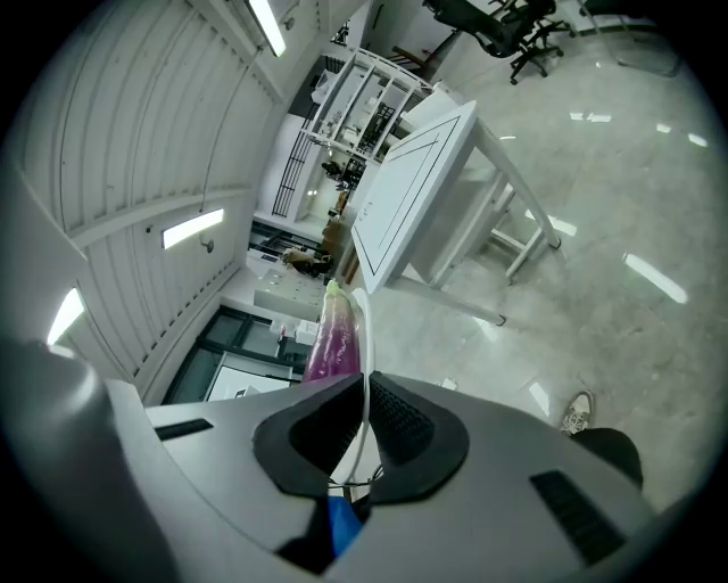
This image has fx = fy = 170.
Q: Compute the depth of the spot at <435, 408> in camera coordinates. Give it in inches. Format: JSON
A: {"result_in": 2.5}
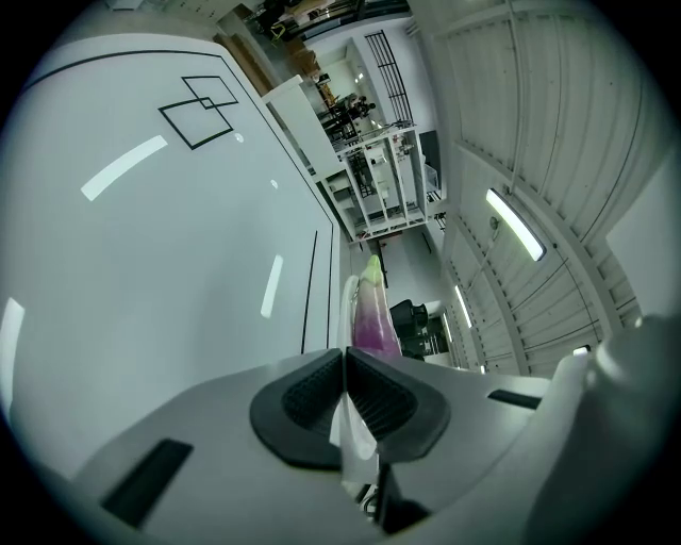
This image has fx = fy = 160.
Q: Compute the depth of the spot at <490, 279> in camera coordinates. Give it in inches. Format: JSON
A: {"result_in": 94.7}
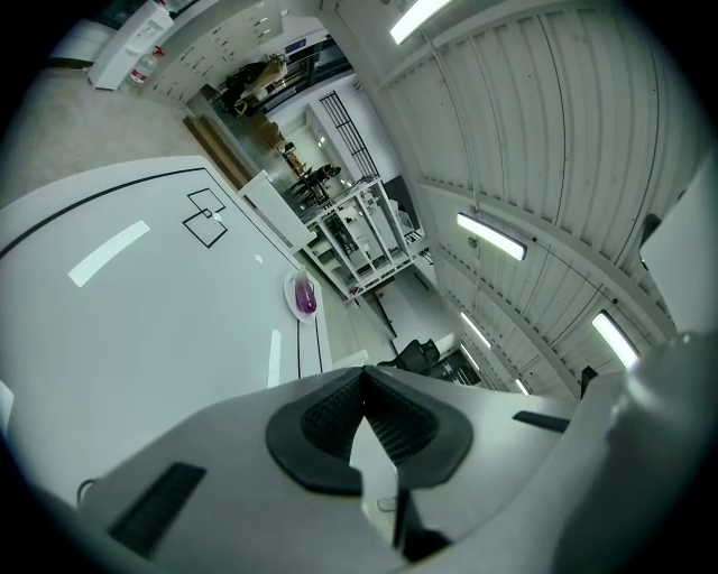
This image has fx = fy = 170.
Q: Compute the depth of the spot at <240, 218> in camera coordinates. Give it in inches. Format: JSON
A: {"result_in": 14.7}
